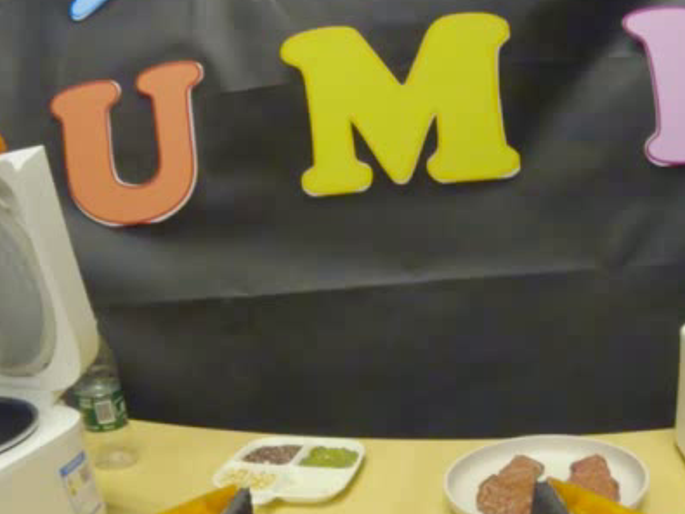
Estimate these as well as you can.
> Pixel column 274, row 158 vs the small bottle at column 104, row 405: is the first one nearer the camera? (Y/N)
N
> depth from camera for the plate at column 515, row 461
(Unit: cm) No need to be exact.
56 cm
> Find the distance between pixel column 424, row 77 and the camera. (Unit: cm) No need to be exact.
83 cm
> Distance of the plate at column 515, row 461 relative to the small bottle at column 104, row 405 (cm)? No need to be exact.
50 cm
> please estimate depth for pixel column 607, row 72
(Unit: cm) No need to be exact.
75 cm
